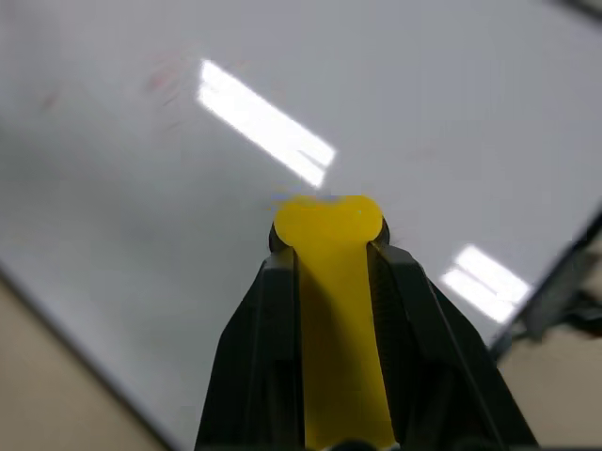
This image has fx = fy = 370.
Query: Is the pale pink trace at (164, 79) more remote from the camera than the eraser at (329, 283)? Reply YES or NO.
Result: YES
